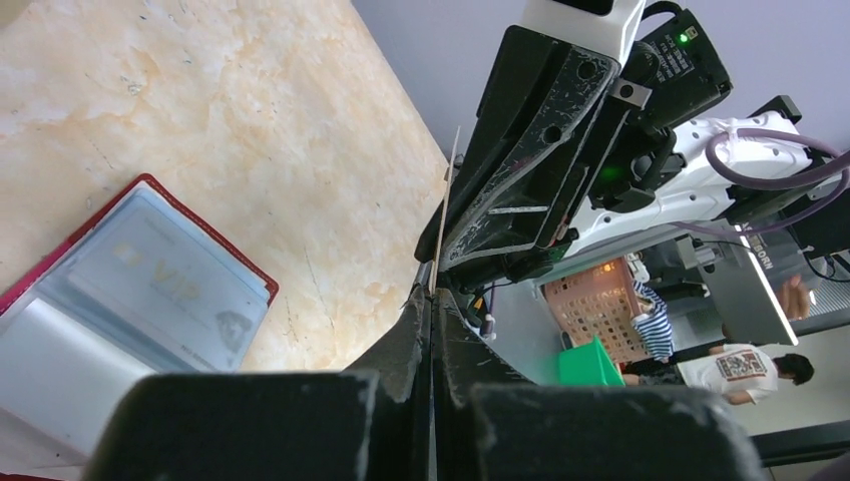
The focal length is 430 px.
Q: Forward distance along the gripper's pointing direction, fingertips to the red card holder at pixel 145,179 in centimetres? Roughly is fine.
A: about 10 cm
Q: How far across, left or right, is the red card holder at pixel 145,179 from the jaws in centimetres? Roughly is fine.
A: 16 cm left
